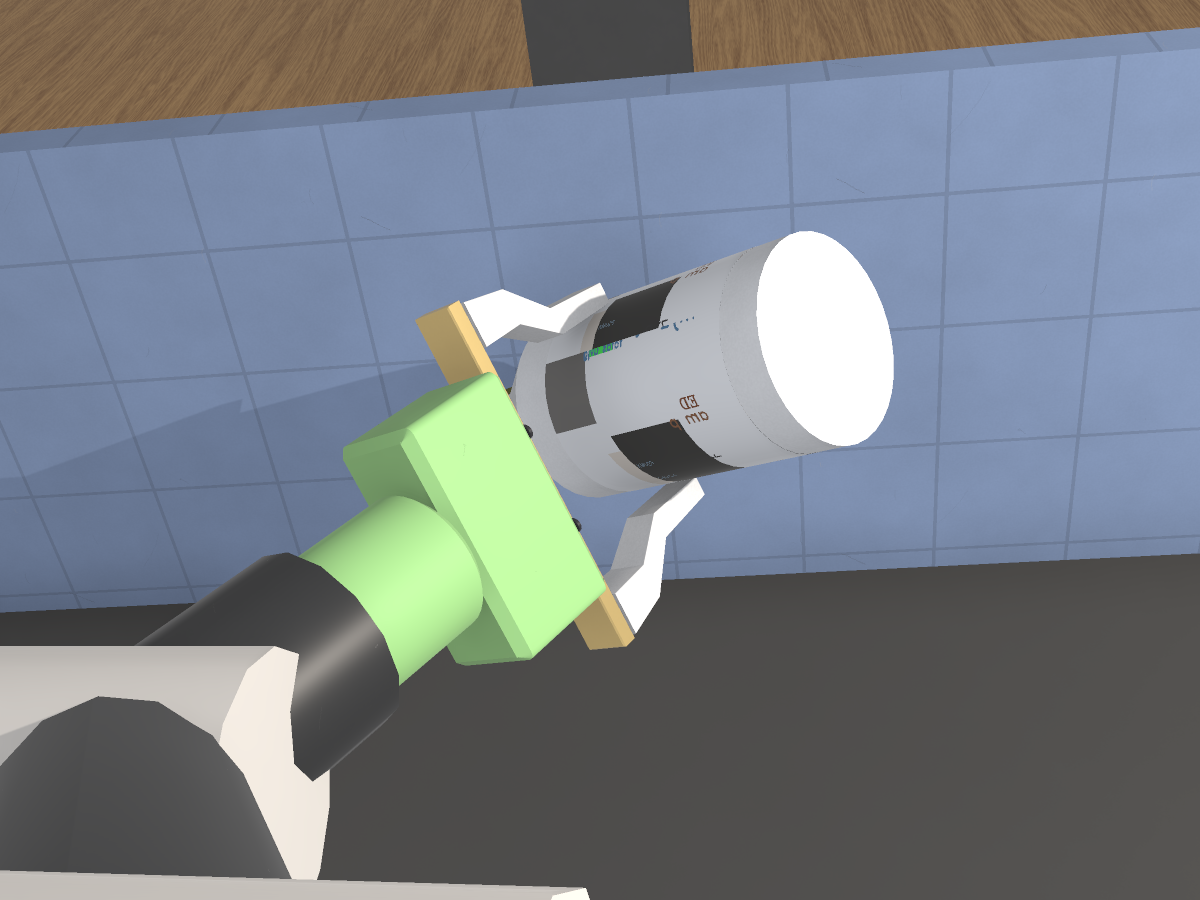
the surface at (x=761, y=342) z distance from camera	41cm
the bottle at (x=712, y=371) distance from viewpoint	43cm
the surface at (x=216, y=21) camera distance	383cm
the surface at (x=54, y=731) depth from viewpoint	29cm
